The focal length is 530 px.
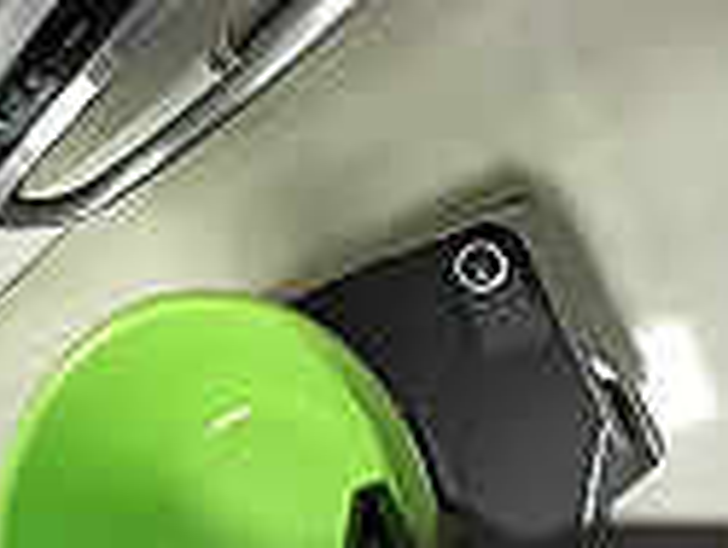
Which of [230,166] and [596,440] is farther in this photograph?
[230,166]

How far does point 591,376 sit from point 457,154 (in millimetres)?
463

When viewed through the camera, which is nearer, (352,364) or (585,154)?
(352,364)

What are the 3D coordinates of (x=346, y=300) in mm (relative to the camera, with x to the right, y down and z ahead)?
(-25, 37, 735)

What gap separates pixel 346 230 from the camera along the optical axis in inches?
39.36

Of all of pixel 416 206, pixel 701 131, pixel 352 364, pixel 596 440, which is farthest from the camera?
pixel 416 206

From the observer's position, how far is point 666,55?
2.543 ft

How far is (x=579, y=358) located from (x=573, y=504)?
15.2cm

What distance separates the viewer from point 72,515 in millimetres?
170

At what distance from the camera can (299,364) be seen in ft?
0.598

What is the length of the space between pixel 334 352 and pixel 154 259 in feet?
3.878

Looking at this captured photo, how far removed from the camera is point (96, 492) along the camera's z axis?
0.578 feet

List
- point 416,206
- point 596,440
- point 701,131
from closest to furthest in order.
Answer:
1. point 596,440
2. point 701,131
3. point 416,206

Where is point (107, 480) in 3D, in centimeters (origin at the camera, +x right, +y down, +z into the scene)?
(-9.0, 7.3, 17.9)

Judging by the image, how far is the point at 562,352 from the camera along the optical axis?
0.571 metres

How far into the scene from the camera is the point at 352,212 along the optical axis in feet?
3.256

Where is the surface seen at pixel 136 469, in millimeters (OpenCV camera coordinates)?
(-82, 71, 184)

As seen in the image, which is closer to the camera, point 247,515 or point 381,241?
point 247,515

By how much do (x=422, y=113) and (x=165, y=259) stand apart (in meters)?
0.693

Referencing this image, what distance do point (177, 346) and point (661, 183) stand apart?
2.597 feet

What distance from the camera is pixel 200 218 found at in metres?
1.167

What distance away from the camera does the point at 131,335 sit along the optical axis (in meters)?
0.173

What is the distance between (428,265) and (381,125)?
408 mm
